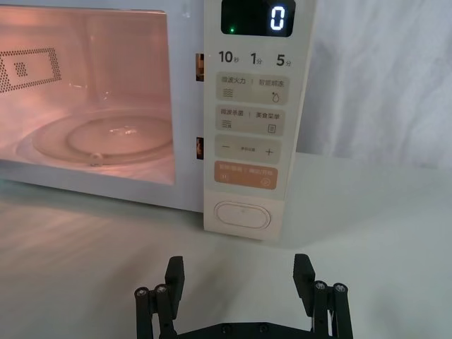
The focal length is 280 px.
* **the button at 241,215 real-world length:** 0.057m.
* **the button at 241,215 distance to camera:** 0.281m.
